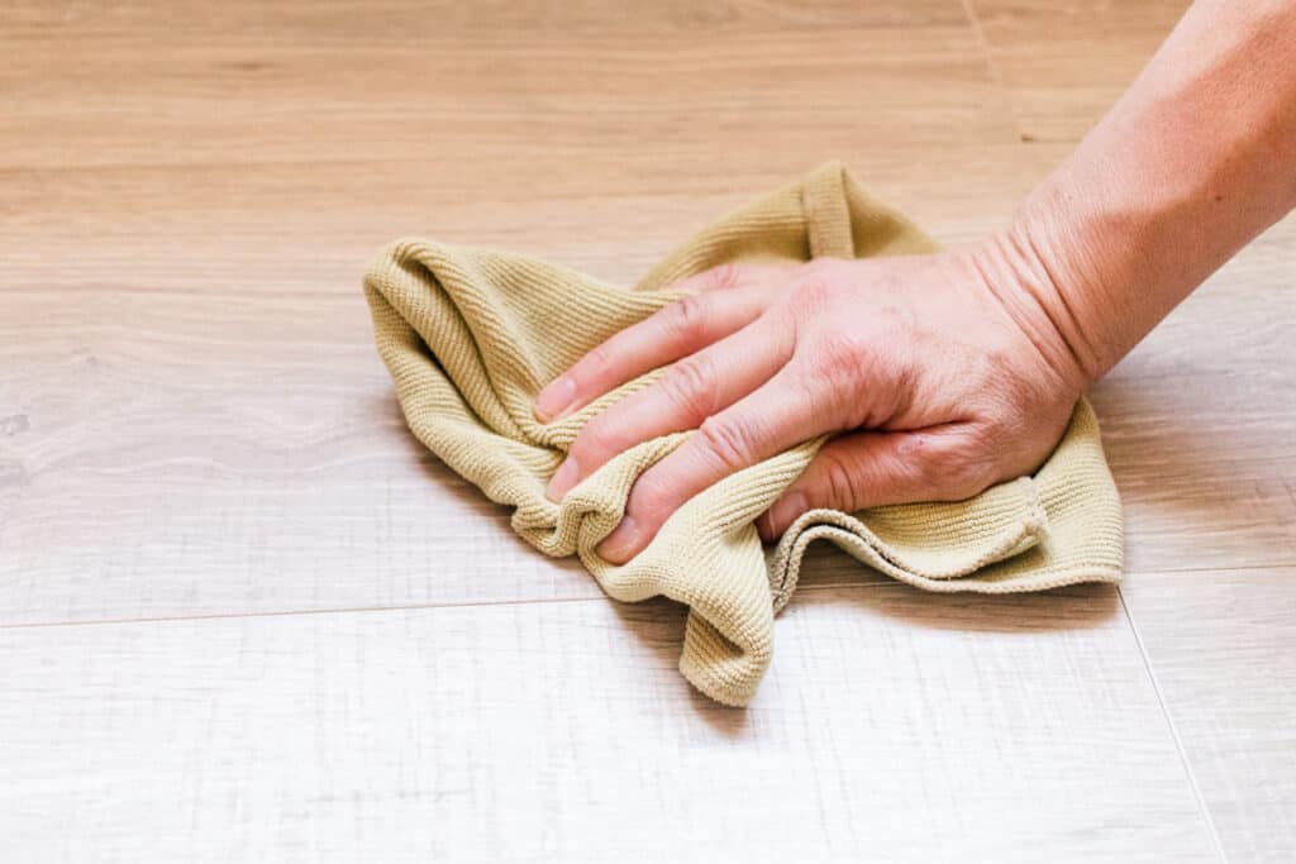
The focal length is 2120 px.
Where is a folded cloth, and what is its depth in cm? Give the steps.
Location: (711, 542)
Edge pixels: (375, 324), (1116, 578)
Size in pixels = √((1116 - 375)² + (578 - 324)²) = 783 px
True size ≈ 25.0 cm
Depth = focal length × true size / size in pixels = 2120 × 25.0 / 783 = 67.7 cm
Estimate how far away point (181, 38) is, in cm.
83.6
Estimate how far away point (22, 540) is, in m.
0.664
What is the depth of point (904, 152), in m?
0.808
